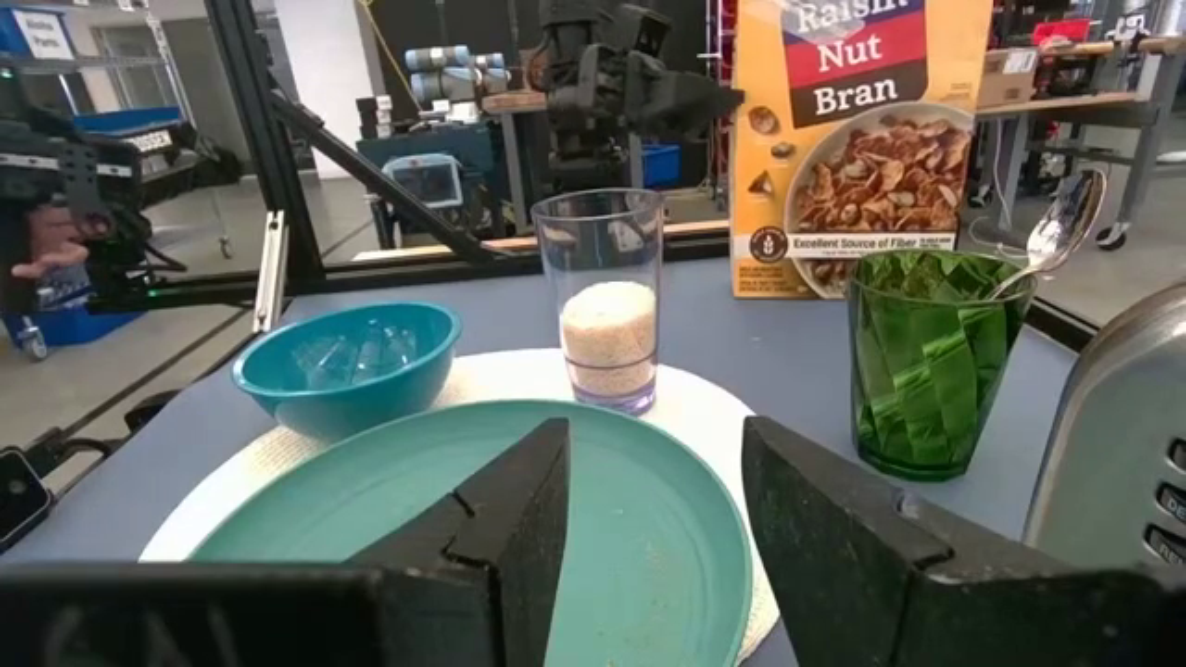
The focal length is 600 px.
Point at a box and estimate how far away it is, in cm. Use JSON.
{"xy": [858, 67], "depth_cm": 49.9}
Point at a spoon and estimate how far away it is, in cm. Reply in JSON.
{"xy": [1060, 232], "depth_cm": 28.5}
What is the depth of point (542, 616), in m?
0.080
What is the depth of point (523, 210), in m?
2.760
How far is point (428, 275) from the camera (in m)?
0.726
